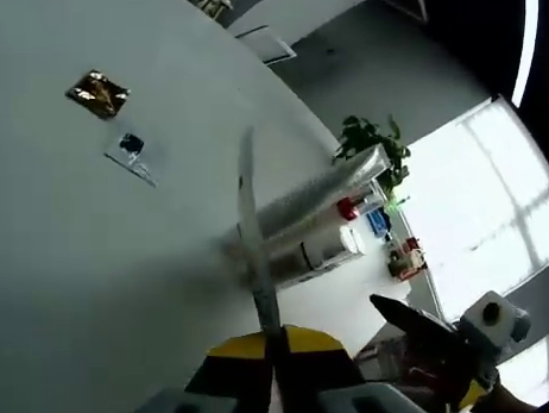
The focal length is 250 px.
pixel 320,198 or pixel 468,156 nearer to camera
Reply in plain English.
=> Going with pixel 320,198.
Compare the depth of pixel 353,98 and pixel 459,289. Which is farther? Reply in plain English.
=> Pixel 353,98 is farther.
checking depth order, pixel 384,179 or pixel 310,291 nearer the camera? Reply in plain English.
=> It's pixel 310,291.
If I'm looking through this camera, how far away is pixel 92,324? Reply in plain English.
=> 0.119 meters, roughly.
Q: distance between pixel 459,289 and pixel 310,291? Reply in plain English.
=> Roughly 2.279 meters.
